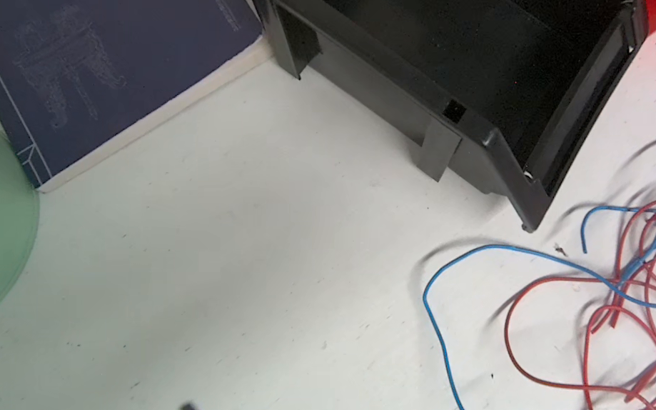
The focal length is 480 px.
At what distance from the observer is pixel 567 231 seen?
0.231 m

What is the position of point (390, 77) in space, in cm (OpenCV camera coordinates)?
(2.4, -4.4, 17.4)

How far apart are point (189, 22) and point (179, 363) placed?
6.17 inches

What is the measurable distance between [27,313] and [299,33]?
17.1 cm

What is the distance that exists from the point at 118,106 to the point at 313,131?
95 millimetres

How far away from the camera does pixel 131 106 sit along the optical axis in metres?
0.257

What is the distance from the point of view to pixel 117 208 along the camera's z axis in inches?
10.10

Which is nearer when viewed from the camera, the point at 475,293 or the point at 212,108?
the point at 475,293

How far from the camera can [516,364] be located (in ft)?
0.728

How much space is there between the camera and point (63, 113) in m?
0.260

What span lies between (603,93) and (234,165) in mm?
186

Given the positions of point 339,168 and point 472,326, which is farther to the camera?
point 339,168

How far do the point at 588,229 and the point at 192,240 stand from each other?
199 millimetres

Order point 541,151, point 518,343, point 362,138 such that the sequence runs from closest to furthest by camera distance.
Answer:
point 541,151 → point 518,343 → point 362,138

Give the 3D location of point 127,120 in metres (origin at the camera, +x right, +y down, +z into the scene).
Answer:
(-0.095, -0.040, 0.256)

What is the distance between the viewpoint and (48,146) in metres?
0.259

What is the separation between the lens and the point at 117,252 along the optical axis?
0.829 feet

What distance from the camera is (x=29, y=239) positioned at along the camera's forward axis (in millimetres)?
254

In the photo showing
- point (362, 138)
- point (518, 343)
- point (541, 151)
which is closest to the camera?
point (541, 151)

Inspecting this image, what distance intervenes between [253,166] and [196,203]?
31 millimetres

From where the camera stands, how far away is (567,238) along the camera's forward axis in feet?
0.757

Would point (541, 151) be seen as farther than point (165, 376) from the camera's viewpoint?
No

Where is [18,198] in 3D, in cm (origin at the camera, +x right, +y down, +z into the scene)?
(-13.4, -0.4, 24.5)
